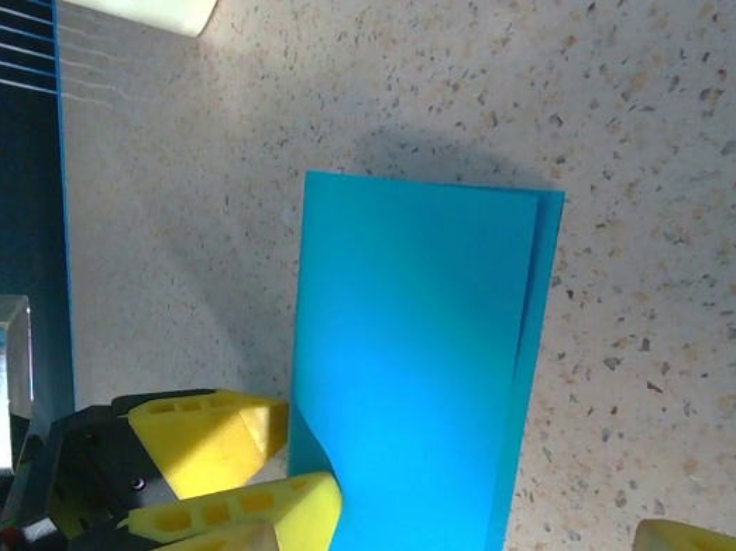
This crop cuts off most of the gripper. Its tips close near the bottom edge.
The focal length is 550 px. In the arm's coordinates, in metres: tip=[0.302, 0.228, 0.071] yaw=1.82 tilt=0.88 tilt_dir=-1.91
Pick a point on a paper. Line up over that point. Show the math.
Paper: pixel (423, 285)
Where the gripper would land: (630, 479)
Offset right in the picture ≈ -0.054 m
Offset up in the picture ≈ 0.050 m
Picture right, in the arm's axes = (cos(yaw), sin(yaw)) = (cos(1.82), sin(1.82)) = (-0.247, 0.969)
Picture up, in the arm's axes = (-sin(yaw), cos(yaw)) = (-0.969, -0.247)
Move = offset right × picture right + offset up × picture up = -0.054 × (-0.247, 0.969) + 0.050 × (-0.969, -0.247) = (-0.035, -0.065) m
Target = tip + move = (0.302, 0.228) + (-0.035, -0.065) = (0.267, 0.163) m
Length of the move = √((-0.035)² + (-0.065)²) = 0.074 m
Already lined up (within 0.02 m)? 0.074 ≥ 0.02, so no
